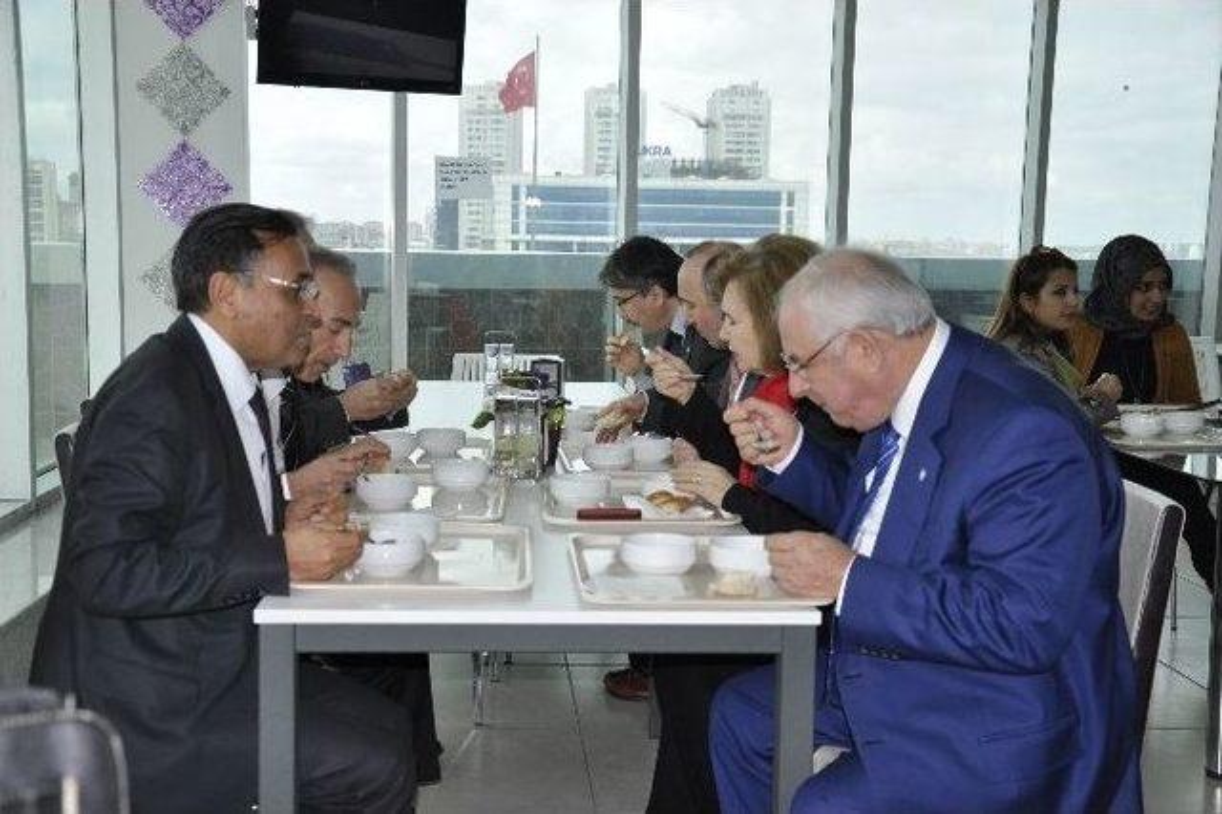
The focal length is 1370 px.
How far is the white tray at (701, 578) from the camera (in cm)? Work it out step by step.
Opposite edges: (584, 603), (821, 604)
Physical size: about 34.8 cm
Size in pixels = sqrt((821 - 584)^2 + (604 - 603)^2) = 237 px
Distance from the camera = focal length * physical size / size in pixels = 1370 * 34.8 / 237 = 201.2 cm
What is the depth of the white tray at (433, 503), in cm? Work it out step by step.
Opposite edges: (358, 506), (505, 505)
Physical size: about 28.5 cm
Size in pixels = sqrt((505 - 358)^2 + (506 - 505)^2) = 147 px
Distance from the camera = focal length * physical size / size in pixels = 1370 * 28.5 / 147 = 265.6 cm
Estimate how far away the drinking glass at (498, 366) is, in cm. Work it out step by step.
Opposite edges: (494, 330), (493, 392)
Physical size: about 23.2 cm
Size in pixels = sqrt((494 - 493)^2 + (392 - 330)^2) = 62 px
Distance from the camera = focal length * physical size / size in pixels = 1370 * 23.2 / 62 = 512.6 cm
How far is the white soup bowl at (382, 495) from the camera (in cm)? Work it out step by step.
Opposite edges: (355, 491), (416, 491)
Physical size: about 11.7 cm
Size in pixels = 416 - 355 = 61 px
Distance from the camera = focal length * physical size / size in pixels = 1370 * 11.7 / 61 = 262.8 cm
